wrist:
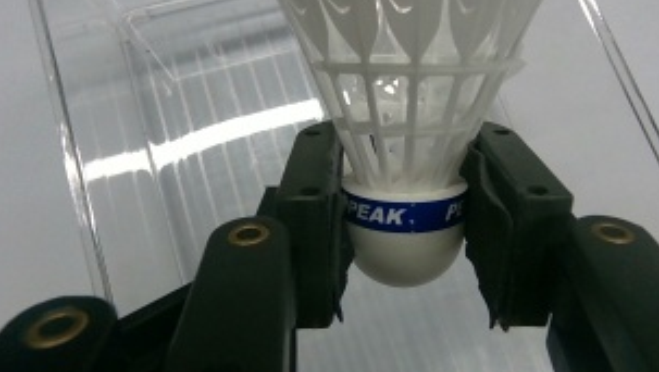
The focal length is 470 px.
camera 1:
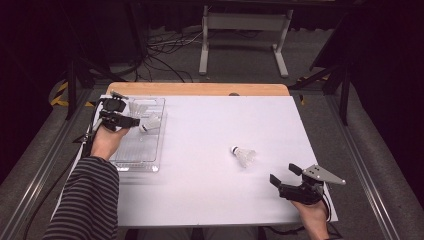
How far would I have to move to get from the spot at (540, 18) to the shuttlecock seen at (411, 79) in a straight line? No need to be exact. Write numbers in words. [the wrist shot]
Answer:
one hundred eighty-four millimetres
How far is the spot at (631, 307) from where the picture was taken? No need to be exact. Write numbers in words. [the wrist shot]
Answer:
fifty-eight millimetres
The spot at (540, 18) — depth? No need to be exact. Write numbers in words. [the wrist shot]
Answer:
two hundred twenty-one millimetres
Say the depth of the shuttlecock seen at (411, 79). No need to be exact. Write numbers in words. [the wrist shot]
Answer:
seventy-four millimetres
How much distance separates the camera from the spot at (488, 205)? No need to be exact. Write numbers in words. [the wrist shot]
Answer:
eighty-five millimetres
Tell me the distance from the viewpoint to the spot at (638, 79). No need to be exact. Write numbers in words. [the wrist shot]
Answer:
two hundred fifteen millimetres
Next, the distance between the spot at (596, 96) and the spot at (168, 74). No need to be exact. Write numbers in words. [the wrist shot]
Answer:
one hundred ninety-six millimetres
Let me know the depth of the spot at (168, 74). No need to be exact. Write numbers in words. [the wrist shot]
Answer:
two hundred nine millimetres
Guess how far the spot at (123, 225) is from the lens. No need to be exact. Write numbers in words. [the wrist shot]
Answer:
one hundred ninety-four millimetres
